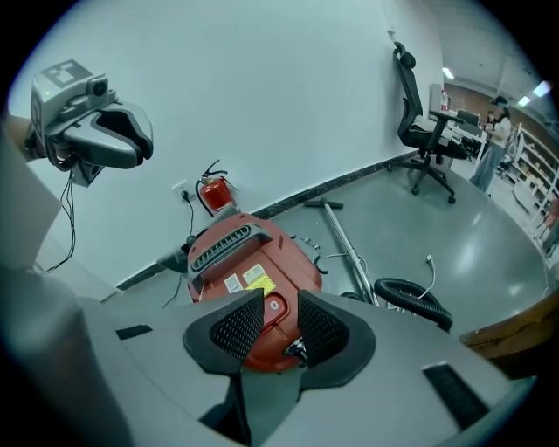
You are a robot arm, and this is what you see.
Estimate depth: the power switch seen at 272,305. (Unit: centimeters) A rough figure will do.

The camera is 15 cm from the power switch seen at 272,305.

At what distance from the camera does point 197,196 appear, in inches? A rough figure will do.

25 in or so.

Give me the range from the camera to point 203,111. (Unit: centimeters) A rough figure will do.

Roughly 41 cm.

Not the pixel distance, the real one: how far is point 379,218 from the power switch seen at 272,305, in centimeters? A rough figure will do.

Approximately 85 cm.

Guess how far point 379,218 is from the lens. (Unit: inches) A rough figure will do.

Point 379,218 sits about 28 in away.

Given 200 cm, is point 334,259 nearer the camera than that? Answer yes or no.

yes

